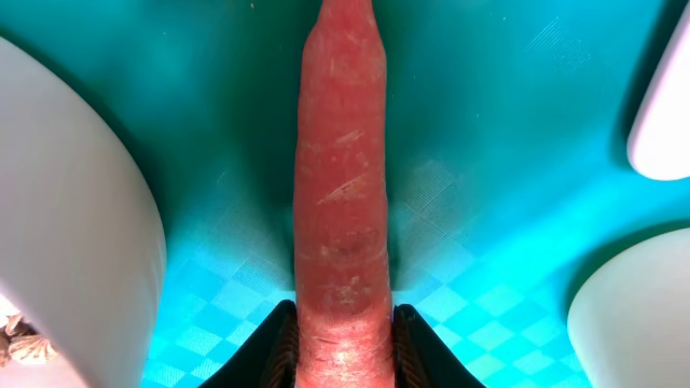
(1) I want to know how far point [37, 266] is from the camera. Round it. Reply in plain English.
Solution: 5cm.
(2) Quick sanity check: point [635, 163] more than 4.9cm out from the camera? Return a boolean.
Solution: true
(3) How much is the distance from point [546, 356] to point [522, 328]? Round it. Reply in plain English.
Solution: Best guess: 2cm.
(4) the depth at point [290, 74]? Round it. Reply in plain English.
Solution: 7cm.
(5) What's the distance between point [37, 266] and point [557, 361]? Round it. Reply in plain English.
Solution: roughly 15cm
